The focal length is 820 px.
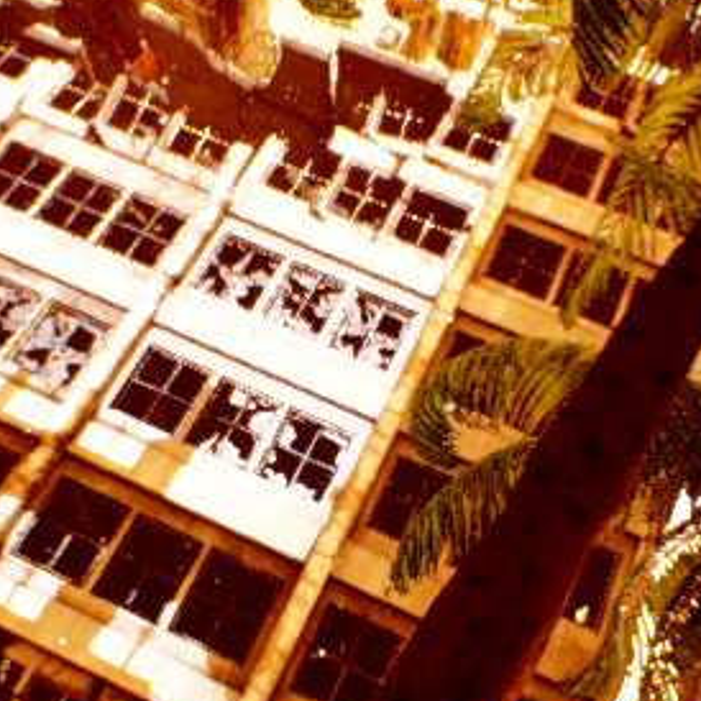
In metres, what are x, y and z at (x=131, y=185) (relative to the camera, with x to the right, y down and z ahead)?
(-4.54, -3.26, 17.19)

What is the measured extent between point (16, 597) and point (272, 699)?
4321 millimetres

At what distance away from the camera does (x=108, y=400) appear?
14450 mm

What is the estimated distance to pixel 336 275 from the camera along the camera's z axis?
16.6m

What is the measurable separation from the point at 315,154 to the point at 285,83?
8.27 feet

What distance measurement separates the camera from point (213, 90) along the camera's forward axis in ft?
74.9

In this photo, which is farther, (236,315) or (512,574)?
(236,315)

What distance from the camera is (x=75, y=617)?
12178 millimetres

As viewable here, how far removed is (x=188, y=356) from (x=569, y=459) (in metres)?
13.1

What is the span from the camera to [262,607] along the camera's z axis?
1755 centimetres

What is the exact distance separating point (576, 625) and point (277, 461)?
790 cm

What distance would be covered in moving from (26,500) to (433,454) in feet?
33.4

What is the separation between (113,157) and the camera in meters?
17.6

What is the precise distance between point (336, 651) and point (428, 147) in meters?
11.3

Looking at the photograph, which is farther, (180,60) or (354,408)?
(180,60)

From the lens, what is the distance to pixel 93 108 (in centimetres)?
2072

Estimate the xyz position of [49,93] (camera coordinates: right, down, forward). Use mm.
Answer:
(-6555, -5417, 18301)

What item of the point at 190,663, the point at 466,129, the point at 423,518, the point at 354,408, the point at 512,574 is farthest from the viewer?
the point at 354,408

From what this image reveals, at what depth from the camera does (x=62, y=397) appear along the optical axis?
47.2 ft

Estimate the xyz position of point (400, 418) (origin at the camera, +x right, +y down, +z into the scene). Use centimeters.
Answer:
(86, 131, 1472)

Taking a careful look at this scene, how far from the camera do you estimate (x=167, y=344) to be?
15.2 meters

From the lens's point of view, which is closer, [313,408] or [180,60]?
[313,408]

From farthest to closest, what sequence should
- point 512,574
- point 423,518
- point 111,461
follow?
point 111,461 → point 423,518 → point 512,574
